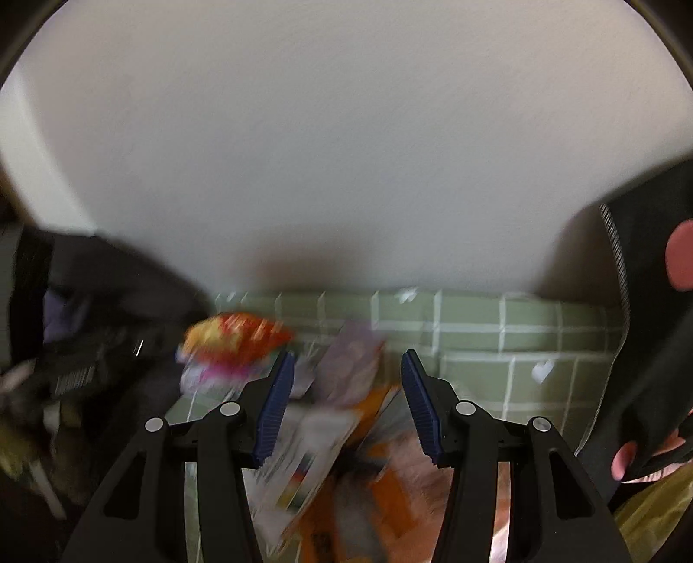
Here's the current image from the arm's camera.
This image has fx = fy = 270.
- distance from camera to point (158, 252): 220 millimeters
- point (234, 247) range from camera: 197 millimeters
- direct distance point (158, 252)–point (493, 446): 294 millimeters
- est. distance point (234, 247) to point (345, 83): 150 millimeters
